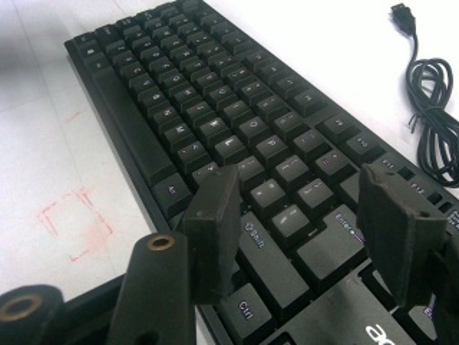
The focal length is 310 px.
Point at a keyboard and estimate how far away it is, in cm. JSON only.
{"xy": [205, 107], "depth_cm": 19.7}
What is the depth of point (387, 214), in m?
0.08
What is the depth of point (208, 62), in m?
0.23
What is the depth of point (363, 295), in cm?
12.8
